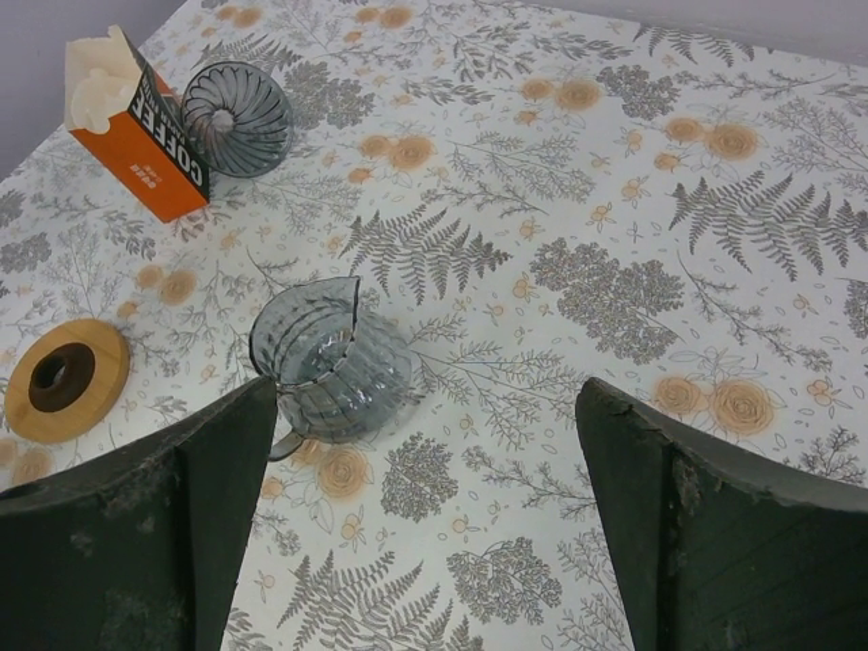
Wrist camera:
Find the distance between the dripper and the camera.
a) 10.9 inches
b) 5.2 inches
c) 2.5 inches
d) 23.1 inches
d
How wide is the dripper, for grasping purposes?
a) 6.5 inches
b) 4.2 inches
b
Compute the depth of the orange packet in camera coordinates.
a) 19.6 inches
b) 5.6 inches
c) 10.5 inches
a
